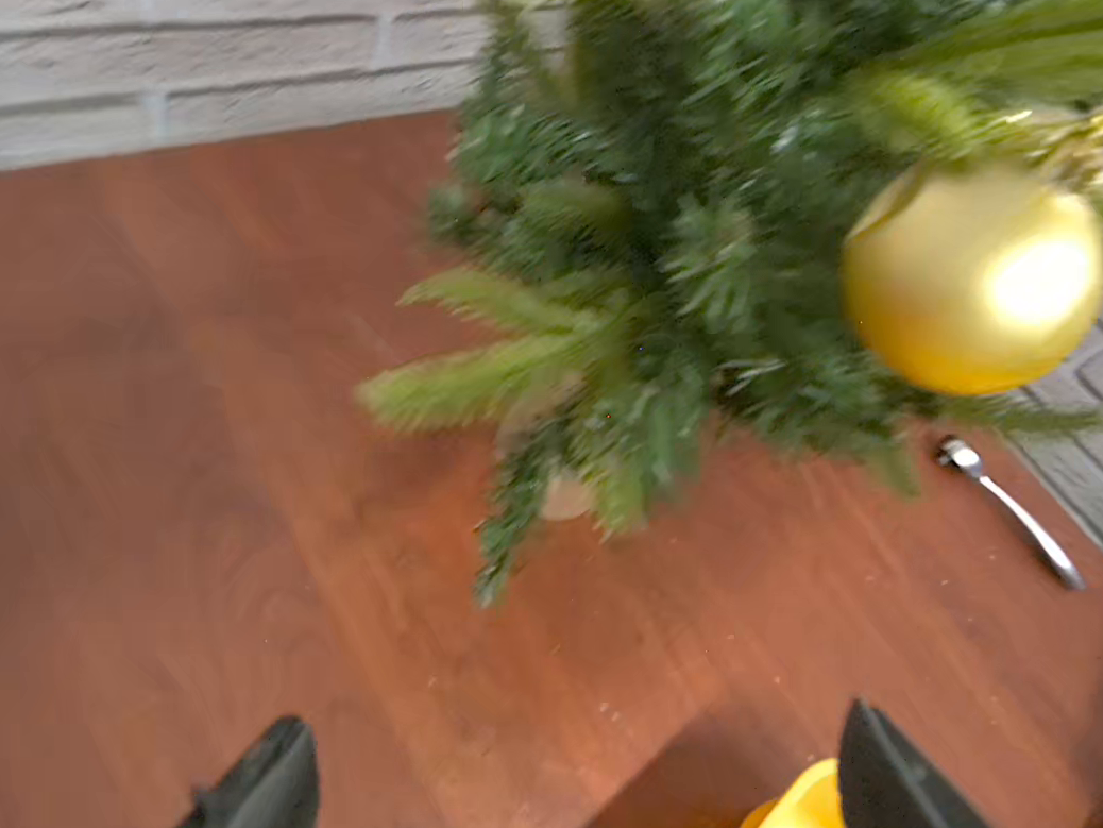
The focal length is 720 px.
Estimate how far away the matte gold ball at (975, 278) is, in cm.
16.7
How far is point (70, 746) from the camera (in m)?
0.292
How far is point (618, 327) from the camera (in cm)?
28.0
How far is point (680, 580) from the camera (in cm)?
44.4
